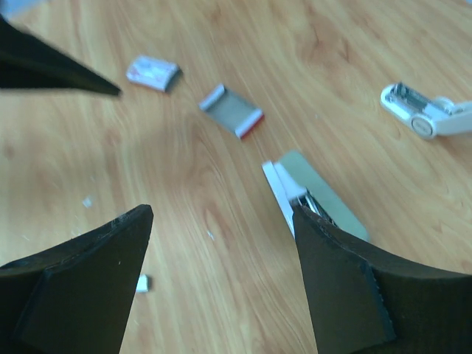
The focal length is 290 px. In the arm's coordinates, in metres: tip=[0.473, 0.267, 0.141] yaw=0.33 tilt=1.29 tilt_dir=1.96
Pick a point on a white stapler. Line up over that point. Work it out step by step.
White stapler: pixel (435, 117)
Where the gripper would land: (254, 251)
Error right in the picture ~ 0.165 m
Error up in the picture ~ 0.101 m
Picture right, in the arm's axes = (cos(yaw), sin(yaw)) = (cos(0.33), sin(0.33)) = (0.946, 0.324)
Picture up, in the arm's axes = (-sin(yaw), cos(yaw)) = (-0.324, 0.946)
Move = error right * picture right + error up * picture up = 0.165 * (0.946, 0.324) + 0.101 * (-0.324, 0.946) = (0.123, 0.149) m
New position = tip + move = (0.473, 0.267) + (0.123, 0.149) = (0.596, 0.416) m
Distance to move = sqrt(0.123**2 + 0.149**2) = 0.193 m
Lined up to begin with (within 0.02 m)? 0.193 >= 0.02, so no
